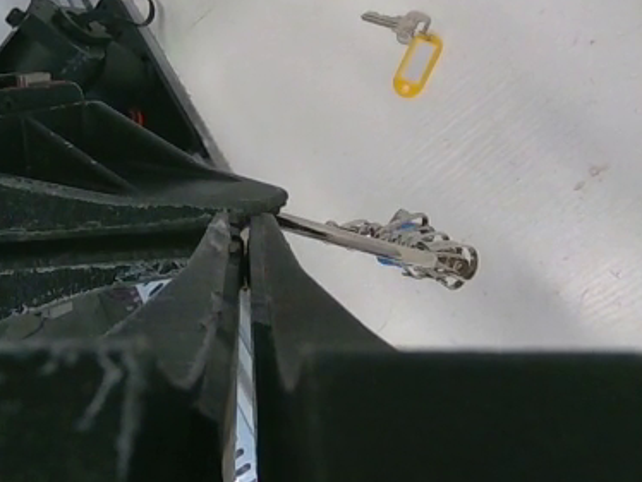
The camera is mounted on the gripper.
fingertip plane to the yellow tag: 27.3 centimetres
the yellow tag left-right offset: 12.2 centimetres to the right
